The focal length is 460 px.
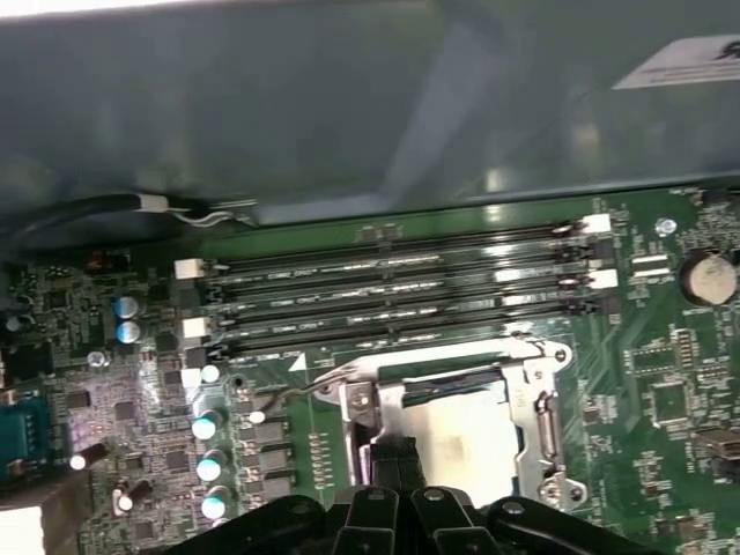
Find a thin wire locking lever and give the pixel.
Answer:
(303, 390)

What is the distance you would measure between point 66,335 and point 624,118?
0.623 feet

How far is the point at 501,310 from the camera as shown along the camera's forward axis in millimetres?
180

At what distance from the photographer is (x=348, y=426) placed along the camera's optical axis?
6.77 inches

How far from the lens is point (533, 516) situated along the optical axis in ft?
0.34

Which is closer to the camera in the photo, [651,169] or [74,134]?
[74,134]

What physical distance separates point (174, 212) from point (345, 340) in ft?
0.25

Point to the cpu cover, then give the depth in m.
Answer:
(540, 422), 0.176 m

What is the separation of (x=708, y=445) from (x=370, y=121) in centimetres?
19.1

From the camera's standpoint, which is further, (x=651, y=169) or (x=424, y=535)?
(x=651, y=169)

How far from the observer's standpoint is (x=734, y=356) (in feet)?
0.62

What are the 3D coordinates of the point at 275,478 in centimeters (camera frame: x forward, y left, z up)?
(16.7, 3.4, -7.1)

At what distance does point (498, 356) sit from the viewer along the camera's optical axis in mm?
178

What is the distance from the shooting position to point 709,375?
7.44 inches

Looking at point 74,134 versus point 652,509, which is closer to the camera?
point 74,134

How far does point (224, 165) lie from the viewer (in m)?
0.11

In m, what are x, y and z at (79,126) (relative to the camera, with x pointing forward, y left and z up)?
(0.079, 0.050, 0.027)

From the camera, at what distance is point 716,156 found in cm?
15.1

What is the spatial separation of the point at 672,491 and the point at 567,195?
0.423ft
